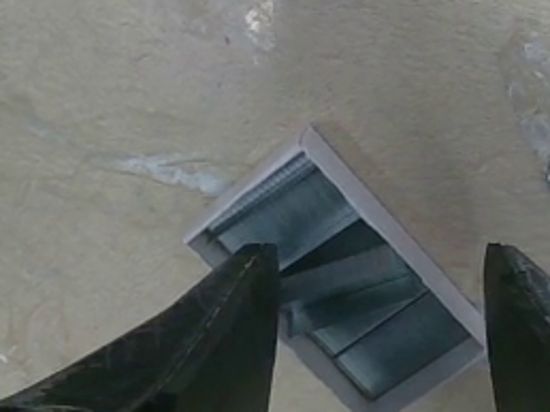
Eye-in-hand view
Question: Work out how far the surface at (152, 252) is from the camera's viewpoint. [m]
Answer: 0.174 m

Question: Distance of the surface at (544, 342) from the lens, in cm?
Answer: 9.5 cm

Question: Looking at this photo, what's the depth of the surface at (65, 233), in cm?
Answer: 17.6 cm

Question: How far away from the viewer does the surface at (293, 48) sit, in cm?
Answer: 15.3 cm

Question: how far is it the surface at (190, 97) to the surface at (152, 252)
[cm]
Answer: 3.4 cm

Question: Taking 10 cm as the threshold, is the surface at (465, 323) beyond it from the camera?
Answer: yes

